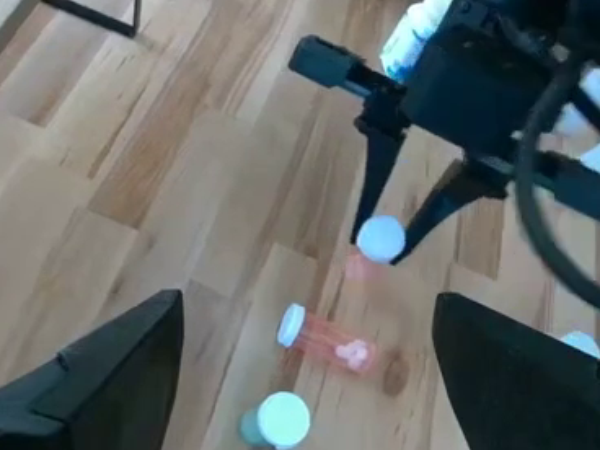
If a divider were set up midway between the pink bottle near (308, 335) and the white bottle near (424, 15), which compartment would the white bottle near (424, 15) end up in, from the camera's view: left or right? Right
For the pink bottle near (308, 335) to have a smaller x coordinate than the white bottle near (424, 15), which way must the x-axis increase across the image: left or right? Right
